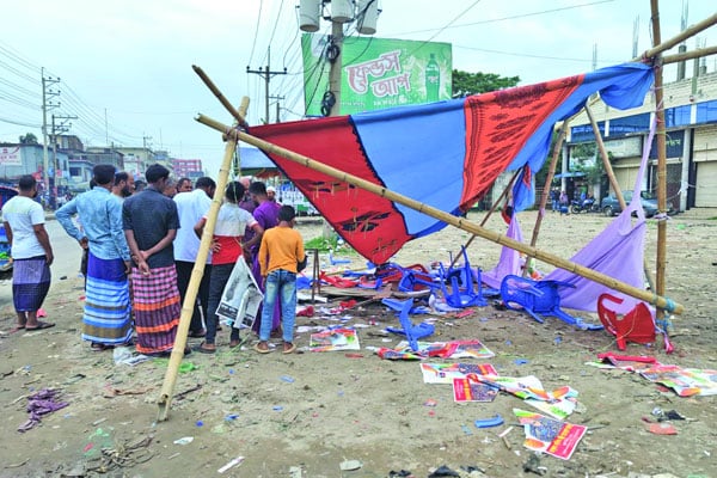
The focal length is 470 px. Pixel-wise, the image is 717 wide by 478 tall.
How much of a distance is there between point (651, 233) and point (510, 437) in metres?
14.6

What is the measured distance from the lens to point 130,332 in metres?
4.57

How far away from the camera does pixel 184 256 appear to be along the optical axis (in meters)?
4.66

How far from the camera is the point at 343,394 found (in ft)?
11.2

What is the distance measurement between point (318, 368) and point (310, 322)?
4.66 feet

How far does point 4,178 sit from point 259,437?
4249cm

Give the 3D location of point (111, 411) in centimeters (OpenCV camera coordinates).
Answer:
(-169, 118, 319)

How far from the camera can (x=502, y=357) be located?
4125mm

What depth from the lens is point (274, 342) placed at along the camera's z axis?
15.1 feet

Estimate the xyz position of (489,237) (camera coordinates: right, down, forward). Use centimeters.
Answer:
(107, -1, 382)

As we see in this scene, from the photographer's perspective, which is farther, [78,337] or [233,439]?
[78,337]

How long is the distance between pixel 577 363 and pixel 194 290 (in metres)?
3.20

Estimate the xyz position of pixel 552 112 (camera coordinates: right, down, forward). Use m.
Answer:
(1.75, -1.14, 4.21)

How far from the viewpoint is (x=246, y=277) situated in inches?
166

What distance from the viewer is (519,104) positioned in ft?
13.2

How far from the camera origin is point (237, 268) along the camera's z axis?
4219mm

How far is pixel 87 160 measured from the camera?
5003cm

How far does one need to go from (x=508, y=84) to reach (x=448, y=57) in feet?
40.0

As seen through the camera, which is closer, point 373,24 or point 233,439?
point 233,439

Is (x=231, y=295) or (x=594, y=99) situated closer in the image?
(x=231, y=295)

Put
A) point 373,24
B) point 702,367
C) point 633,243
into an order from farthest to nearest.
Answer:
point 373,24 > point 633,243 > point 702,367

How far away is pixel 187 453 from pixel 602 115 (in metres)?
32.1

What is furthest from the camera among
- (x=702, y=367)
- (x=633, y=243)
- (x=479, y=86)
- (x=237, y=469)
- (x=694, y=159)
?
(x=479, y=86)
